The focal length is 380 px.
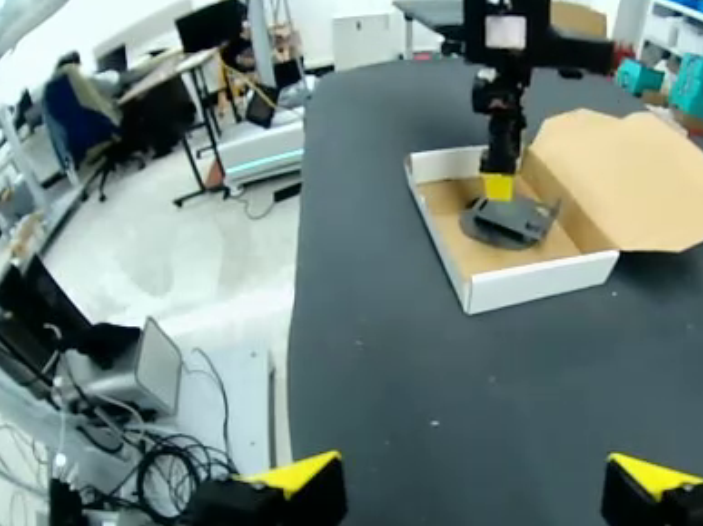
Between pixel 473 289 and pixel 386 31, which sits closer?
pixel 473 289

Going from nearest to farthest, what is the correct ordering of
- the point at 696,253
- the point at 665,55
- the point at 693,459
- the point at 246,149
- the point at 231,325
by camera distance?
the point at 693,459
the point at 696,253
the point at 231,325
the point at 246,149
the point at 665,55

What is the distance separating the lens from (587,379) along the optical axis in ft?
0.779

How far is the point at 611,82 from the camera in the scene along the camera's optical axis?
0.724 m

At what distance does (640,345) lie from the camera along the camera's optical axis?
9.65 inches

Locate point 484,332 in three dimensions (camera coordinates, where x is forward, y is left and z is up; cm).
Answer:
(28.5, -10.5, -5.6)

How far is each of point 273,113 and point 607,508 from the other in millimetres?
1954

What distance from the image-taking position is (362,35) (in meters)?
2.563

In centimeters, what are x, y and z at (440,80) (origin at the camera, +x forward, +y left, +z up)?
(71.1, -15.6, 38.1)

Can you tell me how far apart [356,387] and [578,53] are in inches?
11.78

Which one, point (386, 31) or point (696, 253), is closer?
point (696, 253)

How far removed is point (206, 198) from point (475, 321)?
2.034 metres

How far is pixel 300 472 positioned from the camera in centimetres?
9.2

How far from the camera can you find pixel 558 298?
0.295m

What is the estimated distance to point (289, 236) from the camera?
164.6 centimetres

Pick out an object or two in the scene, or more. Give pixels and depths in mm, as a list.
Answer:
- box (538,271): 274 mm

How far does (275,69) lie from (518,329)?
6.741 feet

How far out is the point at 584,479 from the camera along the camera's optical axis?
0.614 feet
